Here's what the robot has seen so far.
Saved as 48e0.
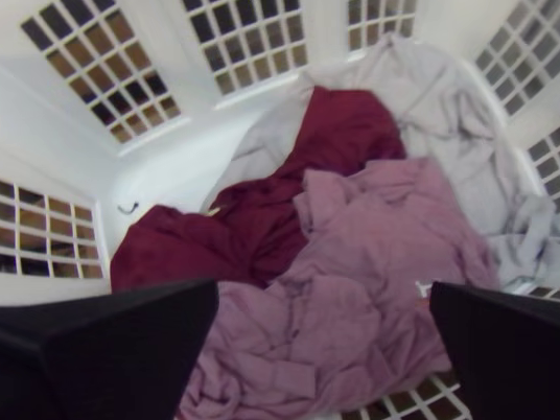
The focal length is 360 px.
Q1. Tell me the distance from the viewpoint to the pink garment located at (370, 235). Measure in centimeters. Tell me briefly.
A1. About 29.1 centimeters from the camera.

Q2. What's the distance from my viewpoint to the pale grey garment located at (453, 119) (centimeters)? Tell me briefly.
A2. 34.6 centimeters.

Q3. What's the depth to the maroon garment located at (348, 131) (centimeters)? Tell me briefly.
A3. Estimated at 34.0 centimeters.

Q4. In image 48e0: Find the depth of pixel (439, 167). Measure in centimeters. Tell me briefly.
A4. Depth: 34.2 centimeters.

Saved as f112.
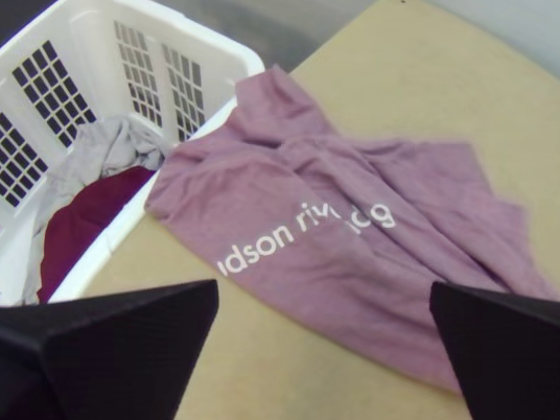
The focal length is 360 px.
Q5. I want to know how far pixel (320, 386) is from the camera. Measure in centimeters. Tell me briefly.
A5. Around 20.8 centimeters.

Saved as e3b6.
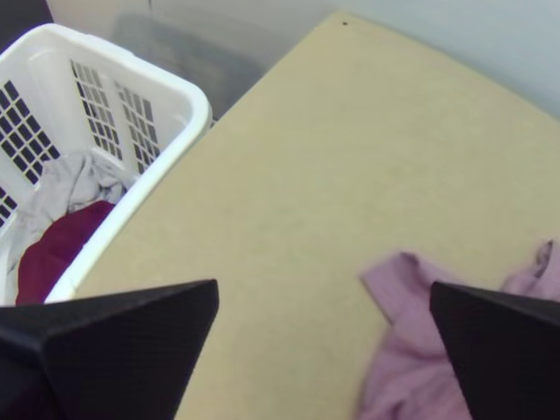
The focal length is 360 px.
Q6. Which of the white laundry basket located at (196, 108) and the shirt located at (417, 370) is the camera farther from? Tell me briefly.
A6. It's the white laundry basket.

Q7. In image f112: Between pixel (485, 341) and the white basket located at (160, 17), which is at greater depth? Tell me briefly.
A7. The white basket located at (160, 17).

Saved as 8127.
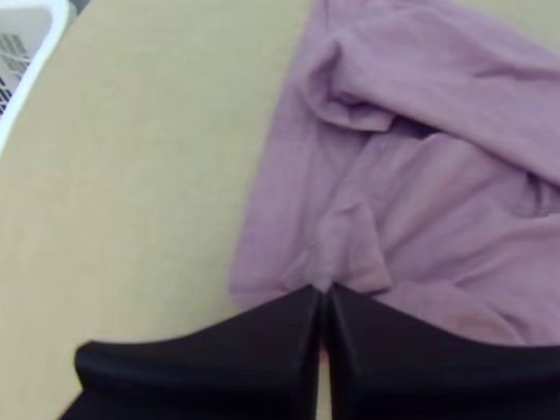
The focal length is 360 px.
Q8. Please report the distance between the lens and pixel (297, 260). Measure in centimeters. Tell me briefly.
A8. 15.9 centimeters or so.

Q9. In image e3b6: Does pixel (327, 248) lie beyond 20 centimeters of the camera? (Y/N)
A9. Y

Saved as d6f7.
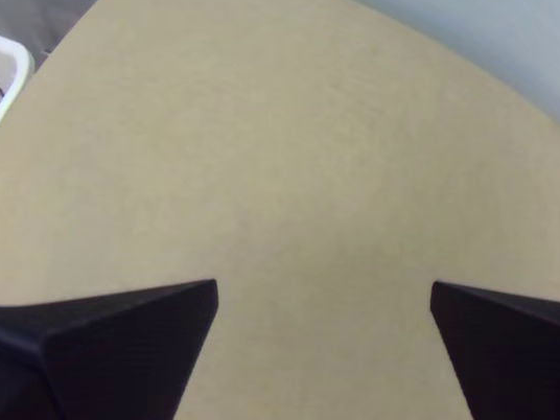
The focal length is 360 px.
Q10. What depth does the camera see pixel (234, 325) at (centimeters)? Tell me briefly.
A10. I'd say 25.2 centimeters.

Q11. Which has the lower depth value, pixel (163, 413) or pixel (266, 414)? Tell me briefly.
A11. Pixel (163, 413) is in front.

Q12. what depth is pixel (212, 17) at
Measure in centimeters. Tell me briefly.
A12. Approximately 32.6 centimeters.

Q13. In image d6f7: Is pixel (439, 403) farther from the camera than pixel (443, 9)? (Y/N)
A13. N

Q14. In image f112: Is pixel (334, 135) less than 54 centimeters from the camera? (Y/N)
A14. Y

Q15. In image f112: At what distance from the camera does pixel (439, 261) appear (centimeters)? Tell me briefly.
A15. Estimated at 22.1 centimeters.

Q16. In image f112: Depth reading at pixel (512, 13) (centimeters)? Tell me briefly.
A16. That's 31.5 centimeters.

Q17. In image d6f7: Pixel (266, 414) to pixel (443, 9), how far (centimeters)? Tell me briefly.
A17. They're about 45.3 centimeters apart.

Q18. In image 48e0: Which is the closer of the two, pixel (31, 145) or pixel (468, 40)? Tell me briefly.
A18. The closer one is pixel (31, 145).

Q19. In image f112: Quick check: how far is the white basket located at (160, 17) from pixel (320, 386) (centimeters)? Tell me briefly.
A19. Somewhere around 41.2 centimeters.

